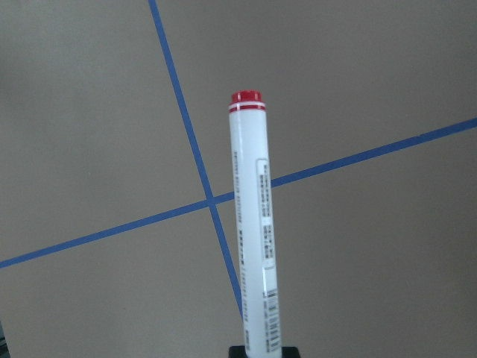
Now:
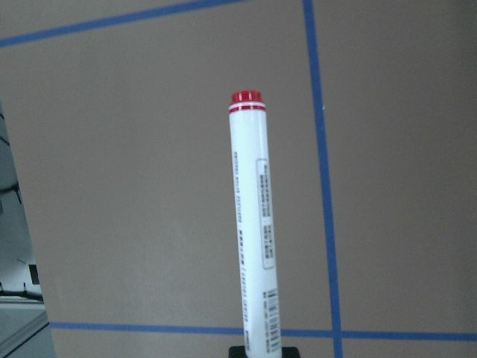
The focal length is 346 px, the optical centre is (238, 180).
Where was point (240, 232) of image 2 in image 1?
moved
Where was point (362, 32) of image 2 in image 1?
[234, 300]
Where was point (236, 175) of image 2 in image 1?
moved
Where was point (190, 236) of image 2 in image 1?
out of view
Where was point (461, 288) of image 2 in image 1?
out of view
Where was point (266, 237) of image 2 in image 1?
moved
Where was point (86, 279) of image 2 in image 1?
out of view
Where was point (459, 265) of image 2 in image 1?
out of view
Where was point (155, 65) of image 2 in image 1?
[102, 346]
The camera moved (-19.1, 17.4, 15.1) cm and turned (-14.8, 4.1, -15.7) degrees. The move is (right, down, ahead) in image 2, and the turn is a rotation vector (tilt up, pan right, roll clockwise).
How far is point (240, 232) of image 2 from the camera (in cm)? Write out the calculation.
Same point in image 1: it moved, so can't triangulate
Depth by eye ≈ 13.1 cm
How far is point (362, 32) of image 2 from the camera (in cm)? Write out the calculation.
Same point in image 1: (234, 300)
Lens distortion: small
Corrected for the turn = (234, 300) rotated by (14.8, -4.1, 15.7) degrees = (191, 199)
Disparity in x = 191 - 362 = -171 px
Pixels from centre = 191 - 238 = -47 px
Depth = (focal length * move right - pixels from centre * move ahead) / disparity = (346 * (-19.1) - (-47) * 15.1) / (-171) = (-6608.6 - (-709.7)) / (-171) = -5898.9 / (-171) = 34.5 cm
